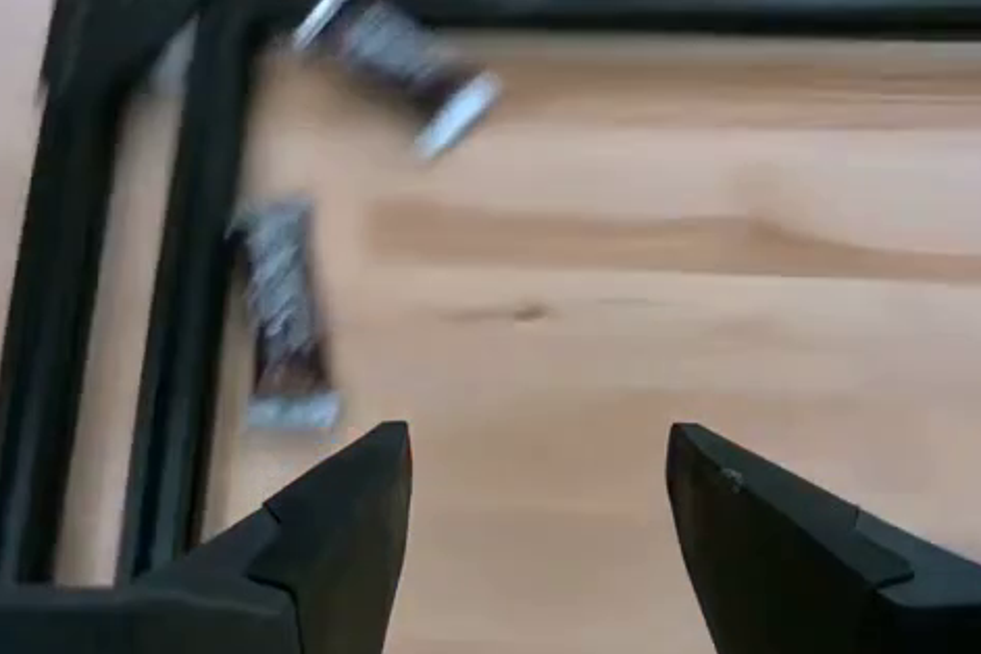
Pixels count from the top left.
### Is the black frame rail at <200, 273> leftward or rightward of the gripper? Use a full sentence.
With the gripper as reference, the black frame rail at <200, 273> sits to the left.

### how far ahead along the gripper direction is the black frame rail at <200, 273>
A rough figure will do. Use a full sentence.
Depth-wise, along the approach, the black frame rail at <200, 273> lies in front of the fingers by 16 centimeters.

